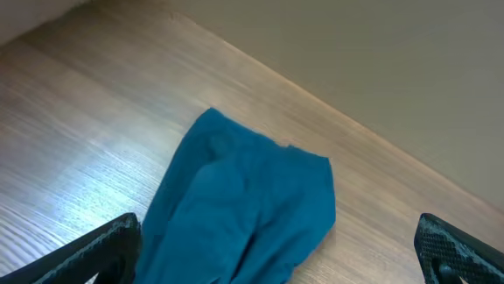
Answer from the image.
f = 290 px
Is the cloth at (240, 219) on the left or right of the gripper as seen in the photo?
left
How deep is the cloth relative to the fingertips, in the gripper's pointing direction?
28.0 cm
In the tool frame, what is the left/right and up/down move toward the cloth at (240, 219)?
6.5 cm left; 26.9 cm down
